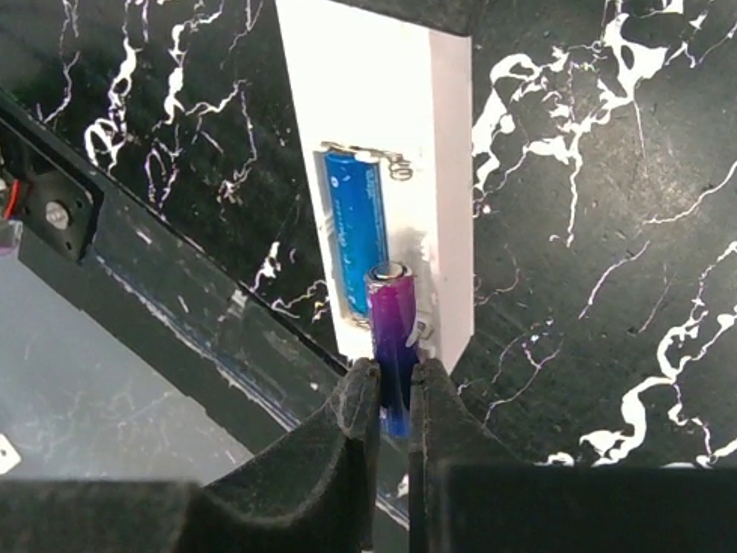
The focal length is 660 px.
distance from camera to pixel column 169, row 294:
459 mm
nearer of pixel column 552, row 181 and pixel column 76, row 79:
pixel column 552, row 181
farther target (pixel column 44, row 410, pixel column 48, row 243):
pixel column 44, row 410
